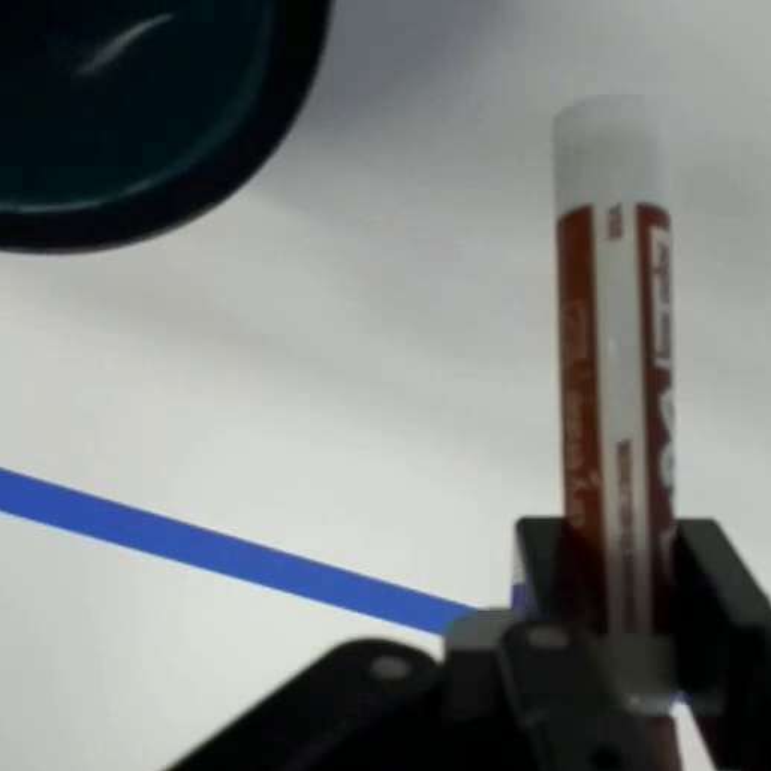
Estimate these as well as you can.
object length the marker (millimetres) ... 83
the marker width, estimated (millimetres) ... 17
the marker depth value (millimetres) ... 165
